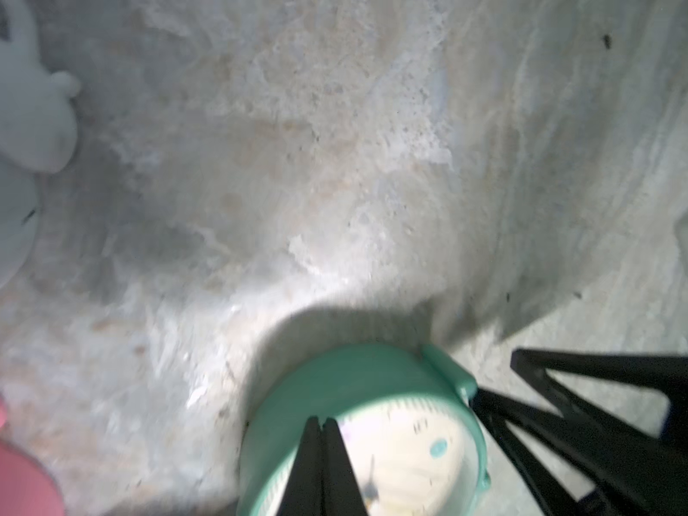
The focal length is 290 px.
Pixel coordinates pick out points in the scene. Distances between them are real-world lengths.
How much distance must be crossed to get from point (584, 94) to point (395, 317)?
147 mm

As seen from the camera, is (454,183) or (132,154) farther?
(454,183)

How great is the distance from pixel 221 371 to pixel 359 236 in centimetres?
8.9

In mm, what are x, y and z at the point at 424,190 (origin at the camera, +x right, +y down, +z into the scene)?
(39, -31, 148)

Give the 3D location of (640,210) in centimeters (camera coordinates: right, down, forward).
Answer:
(18.9, -2.8, 20.5)

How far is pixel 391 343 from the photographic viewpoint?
16.4cm

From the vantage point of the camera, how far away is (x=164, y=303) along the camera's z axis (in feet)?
0.38

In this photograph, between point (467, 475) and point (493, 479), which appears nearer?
point (467, 475)

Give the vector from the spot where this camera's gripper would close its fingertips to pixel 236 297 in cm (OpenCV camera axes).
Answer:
(-4.0, -3.5, 3.2)

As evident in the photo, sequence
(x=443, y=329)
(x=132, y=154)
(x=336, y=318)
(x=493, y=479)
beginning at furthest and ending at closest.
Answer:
1. (x=493, y=479)
2. (x=443, y=329)
3. (x=336, y=318)
4. (x=132, y=154)

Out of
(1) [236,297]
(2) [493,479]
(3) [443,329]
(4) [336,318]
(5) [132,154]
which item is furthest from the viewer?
(2) [493,479]

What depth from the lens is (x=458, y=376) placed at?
147 millimetres

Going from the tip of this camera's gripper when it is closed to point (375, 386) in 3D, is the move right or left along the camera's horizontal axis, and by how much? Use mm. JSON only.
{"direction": "right", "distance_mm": 22}

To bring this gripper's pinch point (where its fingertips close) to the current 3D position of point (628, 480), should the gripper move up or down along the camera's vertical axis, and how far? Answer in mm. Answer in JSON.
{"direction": "down", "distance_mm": 18}

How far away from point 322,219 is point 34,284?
0.373 feet

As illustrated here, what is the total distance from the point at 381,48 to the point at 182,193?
0.10 meters

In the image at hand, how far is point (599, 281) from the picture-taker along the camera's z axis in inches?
8.29

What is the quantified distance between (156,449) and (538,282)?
23.1cm

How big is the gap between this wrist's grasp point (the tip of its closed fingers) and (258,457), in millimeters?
47

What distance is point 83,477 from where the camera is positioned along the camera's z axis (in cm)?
12.0

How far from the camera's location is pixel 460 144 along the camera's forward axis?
148 millimetres

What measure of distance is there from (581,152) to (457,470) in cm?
17.7

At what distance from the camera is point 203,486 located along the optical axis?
5.68 inches

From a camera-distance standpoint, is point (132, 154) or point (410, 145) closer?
point (132, 154)

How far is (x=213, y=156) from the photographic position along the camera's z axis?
11.1cm

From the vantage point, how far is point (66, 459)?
0.12 meters

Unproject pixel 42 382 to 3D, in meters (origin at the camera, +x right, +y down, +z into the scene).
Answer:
(-0.123, 0.047, 0.105)
